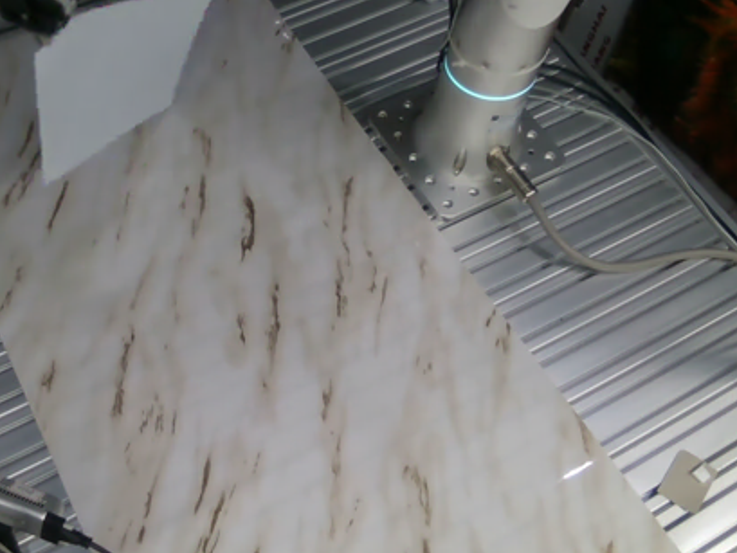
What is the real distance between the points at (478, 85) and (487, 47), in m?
0.065
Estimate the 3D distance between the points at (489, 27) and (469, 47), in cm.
4.7
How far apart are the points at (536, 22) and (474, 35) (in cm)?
7.5
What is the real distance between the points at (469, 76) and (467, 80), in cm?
0.7
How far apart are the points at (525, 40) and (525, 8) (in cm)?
5.7
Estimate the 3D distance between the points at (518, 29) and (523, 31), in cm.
0.8
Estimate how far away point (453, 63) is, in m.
1.083
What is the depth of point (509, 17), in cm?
96.5
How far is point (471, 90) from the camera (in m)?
1.086
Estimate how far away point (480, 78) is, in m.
1.061
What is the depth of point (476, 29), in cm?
101.0
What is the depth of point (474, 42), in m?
1.024
